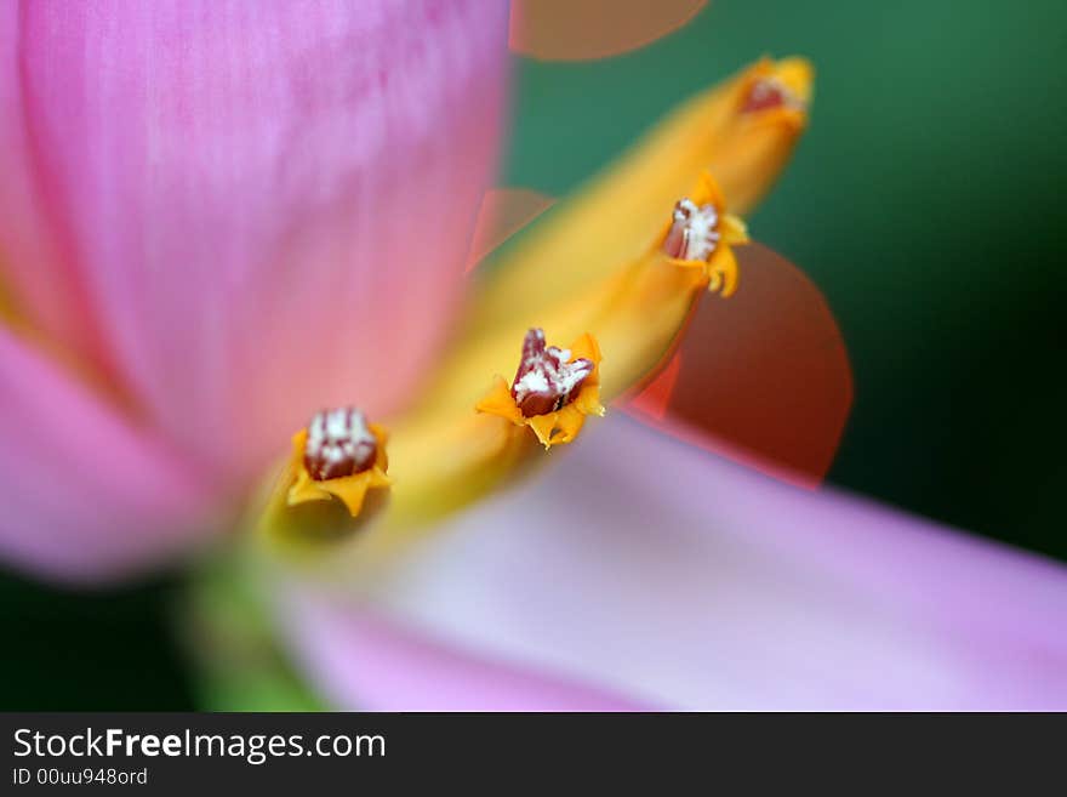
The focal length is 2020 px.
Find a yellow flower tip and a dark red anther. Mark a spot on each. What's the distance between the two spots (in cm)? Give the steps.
Yellow flower tip: pixel (549, 388), depth: about 18.7 cm
Dark red anther: pixel (547, 376), depth: about 18.7 cm
Difference across the image: about 0.1 cm
Depth difference = 18.7 - 18.7 = 0.0 cm
Distance = sqrt(difference across the image^2 + depth difference^2) = sqrt(0.1^2 + 0.0^2) = 0.1 cm
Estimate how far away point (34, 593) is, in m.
0.243
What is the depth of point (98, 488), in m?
0.205
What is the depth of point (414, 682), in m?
0.202
